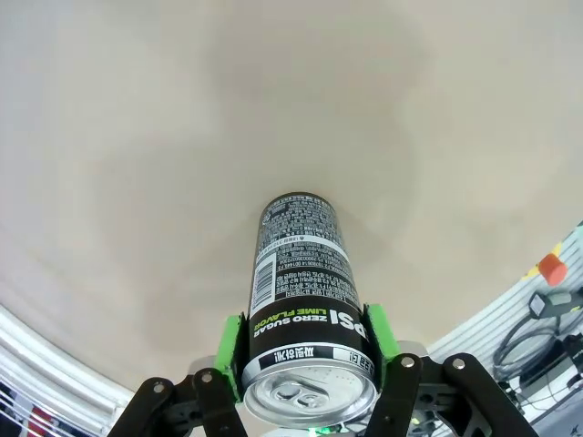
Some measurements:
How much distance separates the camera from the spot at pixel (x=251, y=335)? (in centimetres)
11.8cm
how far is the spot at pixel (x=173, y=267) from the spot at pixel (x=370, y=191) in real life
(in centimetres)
16.1cm
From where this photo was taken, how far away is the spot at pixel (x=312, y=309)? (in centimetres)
11.6cm
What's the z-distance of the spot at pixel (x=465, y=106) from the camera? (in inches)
7.6in
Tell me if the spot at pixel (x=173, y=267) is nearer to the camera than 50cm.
yes
